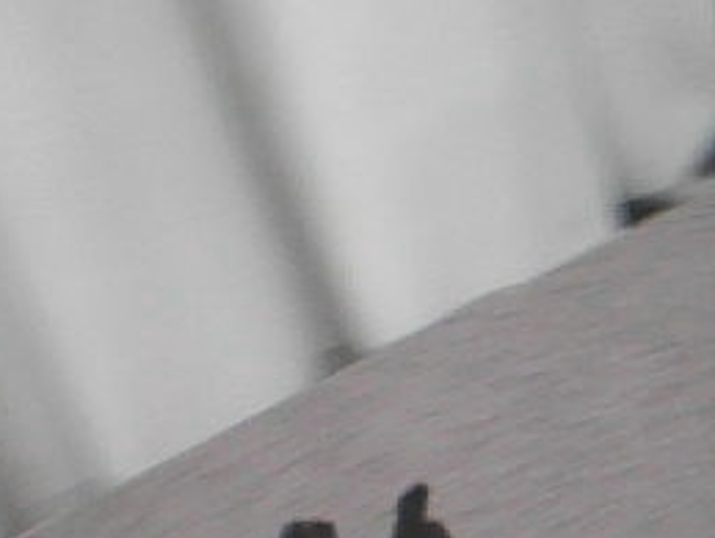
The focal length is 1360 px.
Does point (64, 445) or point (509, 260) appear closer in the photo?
point (64, 445)

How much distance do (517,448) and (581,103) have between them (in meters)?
0.14

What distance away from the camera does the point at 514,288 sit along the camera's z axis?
547 mm

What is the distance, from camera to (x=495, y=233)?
53.5 centimetres

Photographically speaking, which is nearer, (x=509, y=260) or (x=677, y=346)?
(x=677, y=346)

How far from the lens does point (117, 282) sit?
459mm

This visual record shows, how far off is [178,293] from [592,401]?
0.15m

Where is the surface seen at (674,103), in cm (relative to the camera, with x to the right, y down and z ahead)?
(14.4, -7.5, 61.7)

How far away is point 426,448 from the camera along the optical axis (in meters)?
0.48

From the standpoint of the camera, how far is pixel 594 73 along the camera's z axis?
1.917 feet

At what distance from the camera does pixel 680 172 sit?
63.8 cm

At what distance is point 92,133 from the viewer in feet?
1.41

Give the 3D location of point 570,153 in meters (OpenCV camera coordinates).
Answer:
(0.083, -0.046, 0.532)

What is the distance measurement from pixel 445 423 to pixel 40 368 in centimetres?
14.4

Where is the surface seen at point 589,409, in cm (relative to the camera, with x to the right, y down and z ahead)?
(8.3, 5.0, 48.7)

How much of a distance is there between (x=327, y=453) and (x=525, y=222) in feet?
0.41

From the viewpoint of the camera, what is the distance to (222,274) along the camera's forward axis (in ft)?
1.61

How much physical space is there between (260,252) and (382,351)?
6.4 centimetres

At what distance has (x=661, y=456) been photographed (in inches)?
18.30

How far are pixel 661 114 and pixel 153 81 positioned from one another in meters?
0.27
